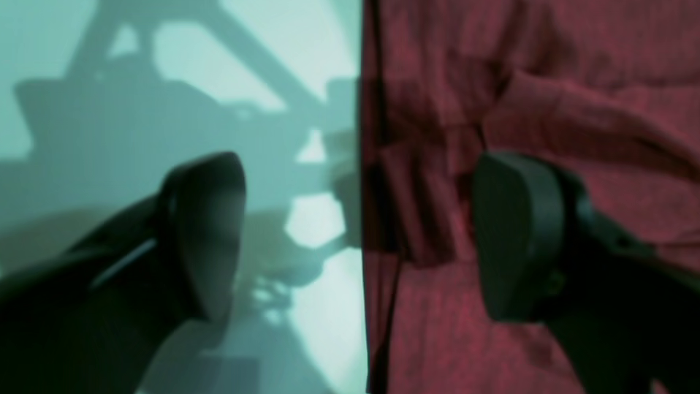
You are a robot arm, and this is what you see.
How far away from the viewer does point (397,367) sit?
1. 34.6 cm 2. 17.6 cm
2
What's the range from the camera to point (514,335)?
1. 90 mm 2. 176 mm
2
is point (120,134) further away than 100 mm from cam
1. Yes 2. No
1
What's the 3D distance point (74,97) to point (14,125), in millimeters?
27 mm
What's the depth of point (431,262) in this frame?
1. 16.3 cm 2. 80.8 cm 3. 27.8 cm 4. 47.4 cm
1
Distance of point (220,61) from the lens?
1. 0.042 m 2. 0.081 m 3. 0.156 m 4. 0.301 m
3
